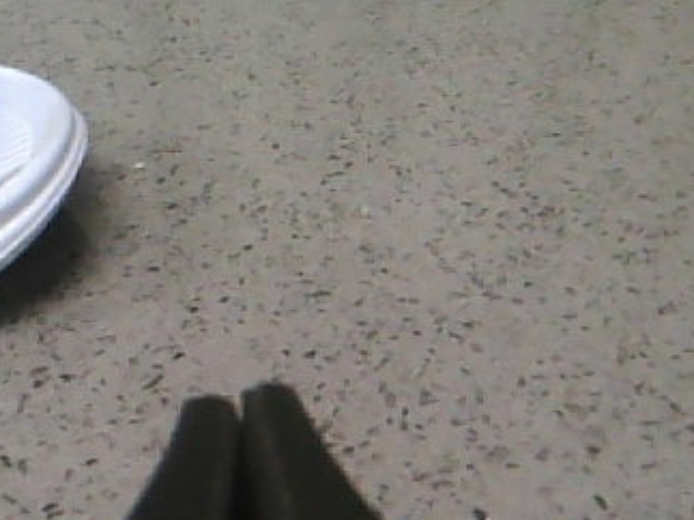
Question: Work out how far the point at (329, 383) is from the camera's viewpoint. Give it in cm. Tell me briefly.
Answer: The range from the camera to the point at (329, 383) is 20.5 centimetres.

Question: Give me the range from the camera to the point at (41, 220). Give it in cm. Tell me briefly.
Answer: From the viewpoint of this photo, the point at (41, 220) is 21.2 centimetres away.

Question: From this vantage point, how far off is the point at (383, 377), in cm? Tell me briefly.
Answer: The range from the camera to the point at (383, 377) is 20.7 centimetres.

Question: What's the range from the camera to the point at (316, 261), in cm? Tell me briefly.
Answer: The point at (316, 261) is at a depth of 23.7 centimetres.

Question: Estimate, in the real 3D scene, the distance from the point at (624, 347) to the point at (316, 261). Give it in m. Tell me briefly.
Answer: Straight-line distance, the point at (624, 347) to the point at (316, 261): 0.066 metres.

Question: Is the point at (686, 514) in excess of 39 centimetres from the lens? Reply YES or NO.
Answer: NO

